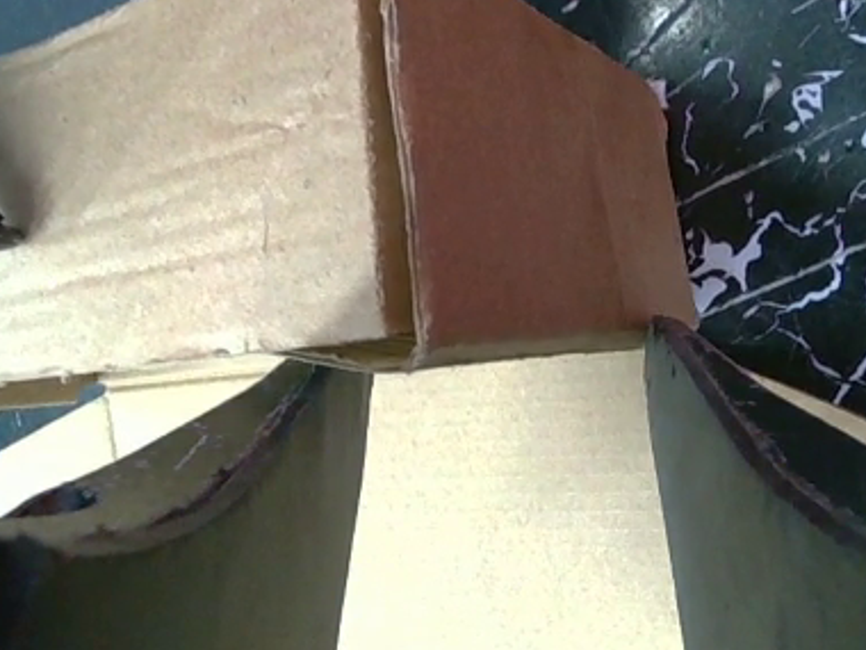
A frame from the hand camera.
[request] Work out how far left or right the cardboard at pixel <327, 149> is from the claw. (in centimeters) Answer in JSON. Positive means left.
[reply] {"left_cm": 2.1}
